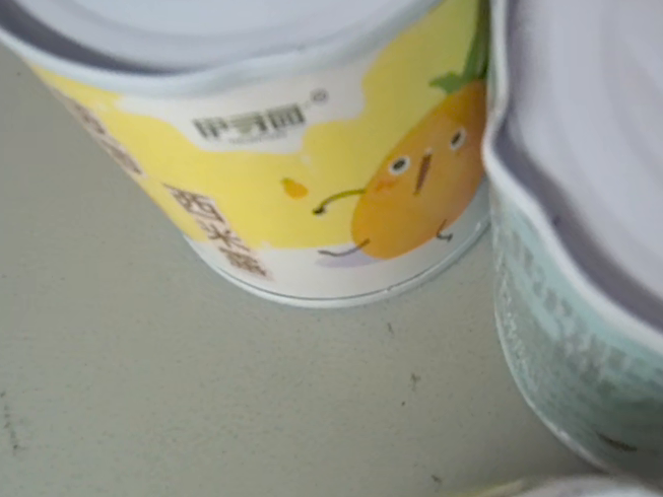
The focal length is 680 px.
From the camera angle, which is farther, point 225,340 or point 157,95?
point 225,340

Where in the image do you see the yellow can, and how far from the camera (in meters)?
[276, 90], 0.085 meters

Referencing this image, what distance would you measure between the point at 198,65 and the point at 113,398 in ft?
0.243

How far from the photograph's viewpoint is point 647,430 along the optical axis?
3.13 inches

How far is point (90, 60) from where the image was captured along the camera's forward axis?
0.296ft

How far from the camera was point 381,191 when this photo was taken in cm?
10.5

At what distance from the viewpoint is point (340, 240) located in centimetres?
11.4

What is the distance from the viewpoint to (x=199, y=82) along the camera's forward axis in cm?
8.2

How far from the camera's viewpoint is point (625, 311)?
59 mm

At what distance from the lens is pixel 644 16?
2.86 inches

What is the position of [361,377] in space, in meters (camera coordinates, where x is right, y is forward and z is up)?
(0.006, 0.128, -0.023)

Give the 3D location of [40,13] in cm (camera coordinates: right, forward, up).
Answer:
(-3.2, 9.5, 2.5)

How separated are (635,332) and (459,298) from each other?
0.234 feet

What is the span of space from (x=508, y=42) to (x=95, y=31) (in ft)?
0.157

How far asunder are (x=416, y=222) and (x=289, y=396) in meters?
0.040

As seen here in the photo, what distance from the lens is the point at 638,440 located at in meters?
0.085

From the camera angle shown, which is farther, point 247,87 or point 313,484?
point 313,484

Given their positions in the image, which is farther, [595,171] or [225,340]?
[225,340]
